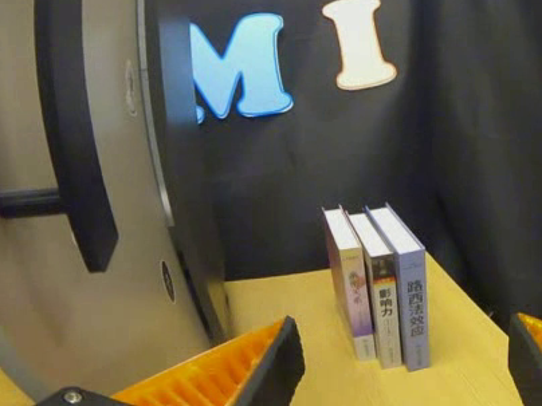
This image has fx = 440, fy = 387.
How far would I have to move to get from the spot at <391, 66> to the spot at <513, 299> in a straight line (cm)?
approximately 72.3 cm

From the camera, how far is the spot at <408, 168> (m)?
approximately 1.016 m

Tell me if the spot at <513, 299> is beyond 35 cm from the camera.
yes

